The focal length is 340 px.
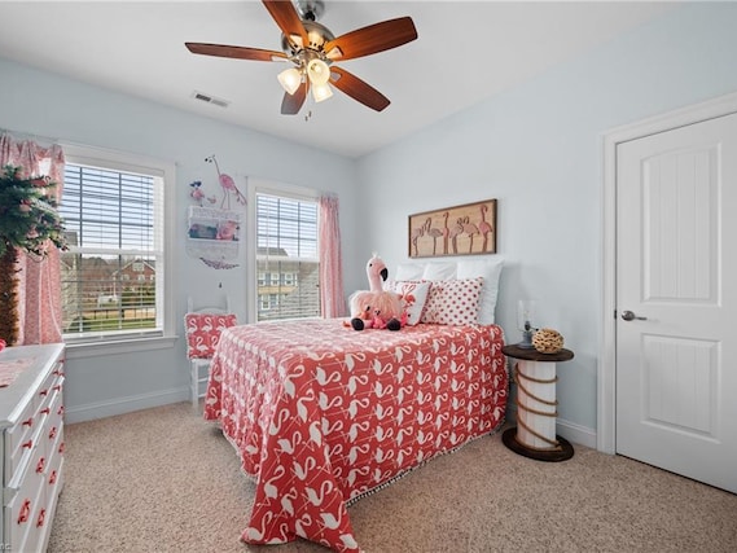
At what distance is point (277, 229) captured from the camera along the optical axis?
3865mm

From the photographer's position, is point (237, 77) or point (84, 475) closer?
point (84, 475)

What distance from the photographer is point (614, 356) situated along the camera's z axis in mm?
2140

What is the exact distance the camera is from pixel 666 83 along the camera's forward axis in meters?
1.95

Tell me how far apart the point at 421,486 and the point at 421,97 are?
2921mm

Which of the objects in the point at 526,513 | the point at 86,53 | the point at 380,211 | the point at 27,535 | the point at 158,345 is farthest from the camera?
the point at 380,211

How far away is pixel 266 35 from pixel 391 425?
254cm

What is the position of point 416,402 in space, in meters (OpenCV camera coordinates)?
(0.29, 0.74, 1.97)

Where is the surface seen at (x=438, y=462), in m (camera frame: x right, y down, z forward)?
(0.44, 1.16, 2.07)

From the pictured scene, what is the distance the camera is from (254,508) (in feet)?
4.71

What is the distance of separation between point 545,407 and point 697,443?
77 centimetres

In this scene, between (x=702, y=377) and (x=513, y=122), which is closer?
(x=702, y=377)

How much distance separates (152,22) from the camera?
210 centimetres

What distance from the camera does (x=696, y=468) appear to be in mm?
1820

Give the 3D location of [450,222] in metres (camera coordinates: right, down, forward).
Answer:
(0.79, -0.52, 3.19)

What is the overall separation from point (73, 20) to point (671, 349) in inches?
162

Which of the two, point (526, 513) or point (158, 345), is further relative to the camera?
point (158, 345)

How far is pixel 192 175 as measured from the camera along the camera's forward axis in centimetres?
327

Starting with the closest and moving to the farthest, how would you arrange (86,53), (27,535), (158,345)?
(27,535), (86,53), (158,345)

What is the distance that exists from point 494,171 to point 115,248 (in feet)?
10.9

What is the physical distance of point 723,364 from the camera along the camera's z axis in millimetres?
1743

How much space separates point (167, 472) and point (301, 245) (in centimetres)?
257

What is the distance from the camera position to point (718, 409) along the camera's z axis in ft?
5.77
